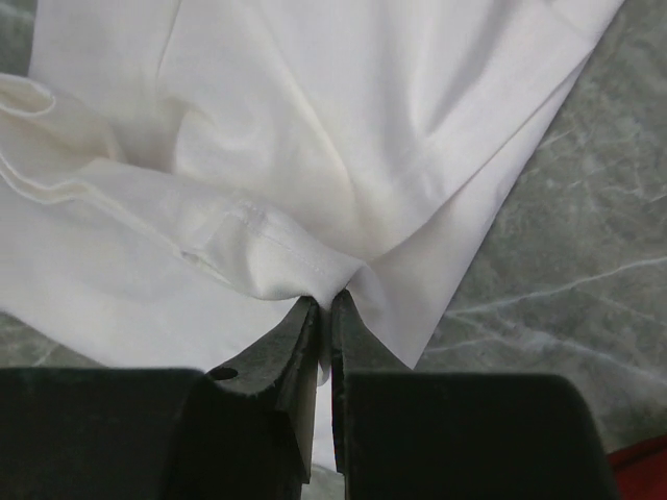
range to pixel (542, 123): 19.4 centimetres
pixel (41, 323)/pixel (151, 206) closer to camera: pixel (151, 206)
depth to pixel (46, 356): 30.8 centimetres
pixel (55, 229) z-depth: 25.3 centimetres
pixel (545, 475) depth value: 2.9 centimetres
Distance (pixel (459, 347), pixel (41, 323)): 27.2 centimetres
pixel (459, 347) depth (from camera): 23.6 centimetres
